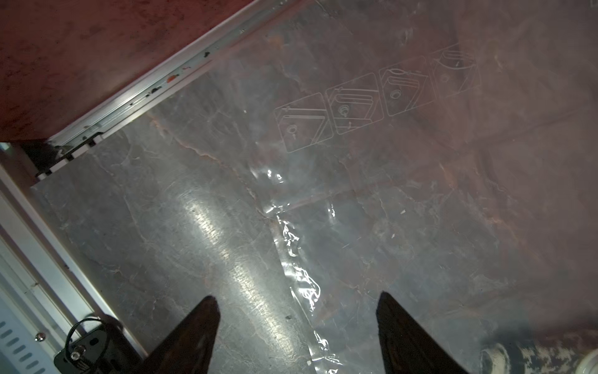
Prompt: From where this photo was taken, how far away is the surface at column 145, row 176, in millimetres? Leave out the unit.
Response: 228

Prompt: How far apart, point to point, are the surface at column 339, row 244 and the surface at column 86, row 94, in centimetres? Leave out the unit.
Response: 32.1

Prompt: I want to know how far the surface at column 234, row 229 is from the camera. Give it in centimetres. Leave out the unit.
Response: 23.9

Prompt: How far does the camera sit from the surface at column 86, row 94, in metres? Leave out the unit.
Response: 0.227

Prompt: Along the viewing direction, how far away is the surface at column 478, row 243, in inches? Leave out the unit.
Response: 10.0

